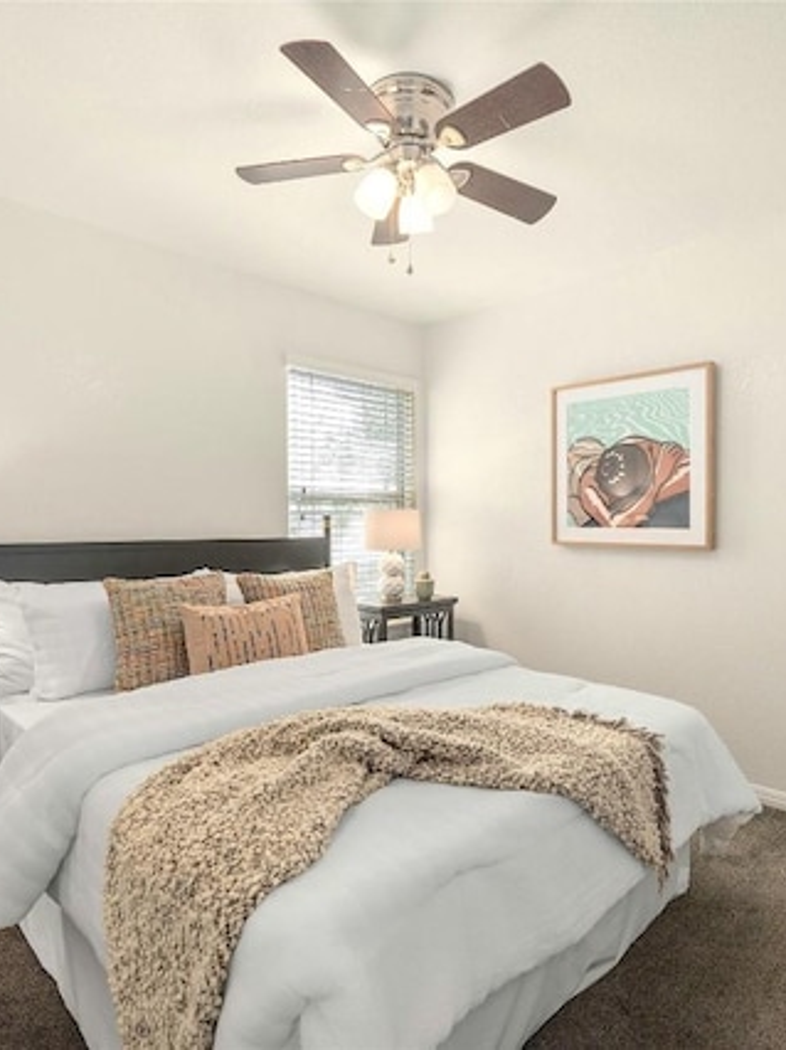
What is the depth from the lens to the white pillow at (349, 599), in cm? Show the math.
Edge pixels: (343, 562), (352, 646)
Physical size parallel to the image plane ~ 39.2 cm
Apparent size = sqrt((352 - 343)**2 + (646 - 562)**2) = 84 px
Focal length ~ 700 px
Depth = focal length * physical size / apparent size = 700 * 39.2 / 84 = 326.7 cm
